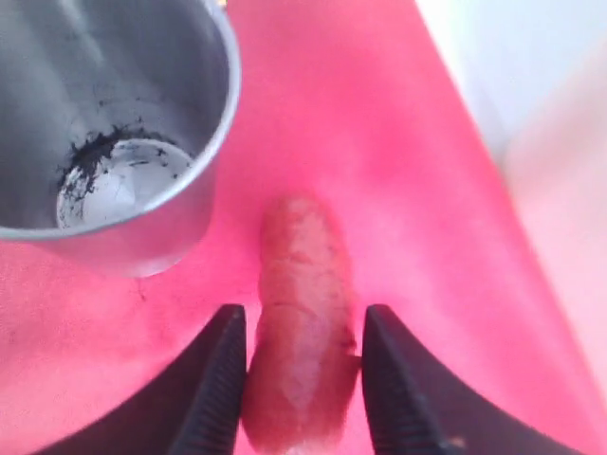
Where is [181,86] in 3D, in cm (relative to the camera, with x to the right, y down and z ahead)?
(-3.8, -3.8, 14.8)

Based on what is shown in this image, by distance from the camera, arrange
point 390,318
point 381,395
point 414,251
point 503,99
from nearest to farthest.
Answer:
1. point 381,395
2. point 390,318
3. point 414,251
4. point 503,99

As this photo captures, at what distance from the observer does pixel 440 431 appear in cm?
6.5

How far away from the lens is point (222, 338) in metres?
0.10

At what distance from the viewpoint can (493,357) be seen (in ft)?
0.55

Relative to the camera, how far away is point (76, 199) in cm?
17.4

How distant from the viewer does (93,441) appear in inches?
2.46

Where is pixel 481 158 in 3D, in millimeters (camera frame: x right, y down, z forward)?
(72, -20, 189)

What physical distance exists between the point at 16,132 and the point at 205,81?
2.47 inches

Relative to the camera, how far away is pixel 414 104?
0.641 ft

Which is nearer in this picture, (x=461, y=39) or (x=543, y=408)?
(x=543, y=408)

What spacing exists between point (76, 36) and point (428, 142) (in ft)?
0.43

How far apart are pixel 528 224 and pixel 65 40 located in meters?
0.17

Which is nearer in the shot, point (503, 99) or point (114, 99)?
point (114, 99)

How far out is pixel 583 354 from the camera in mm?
164

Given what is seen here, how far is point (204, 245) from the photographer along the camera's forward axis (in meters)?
0.17

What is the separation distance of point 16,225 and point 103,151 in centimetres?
5.5

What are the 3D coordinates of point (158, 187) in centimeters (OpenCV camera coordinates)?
(-5.5, -0.8, 18.0)

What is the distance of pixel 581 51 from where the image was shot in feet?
0.73

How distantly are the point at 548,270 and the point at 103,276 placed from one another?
0.520 ft

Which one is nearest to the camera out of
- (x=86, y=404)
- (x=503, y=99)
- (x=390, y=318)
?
(x=390, y=318)

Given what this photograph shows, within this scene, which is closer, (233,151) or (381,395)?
(381,395)

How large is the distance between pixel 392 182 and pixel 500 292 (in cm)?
5.7
